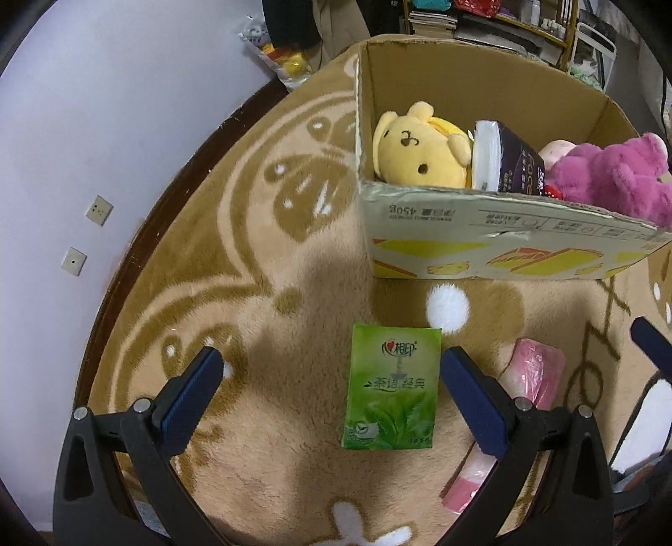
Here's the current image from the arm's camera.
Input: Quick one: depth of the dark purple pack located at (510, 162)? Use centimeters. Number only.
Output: 10.4
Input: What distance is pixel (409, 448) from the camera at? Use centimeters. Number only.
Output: 11.8
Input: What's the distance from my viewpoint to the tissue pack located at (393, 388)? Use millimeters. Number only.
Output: 130
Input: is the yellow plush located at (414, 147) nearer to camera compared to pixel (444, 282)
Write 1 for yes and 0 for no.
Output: 1
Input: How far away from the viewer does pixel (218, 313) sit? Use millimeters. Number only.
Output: 213
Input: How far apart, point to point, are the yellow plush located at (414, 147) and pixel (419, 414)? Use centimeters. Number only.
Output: 15.6
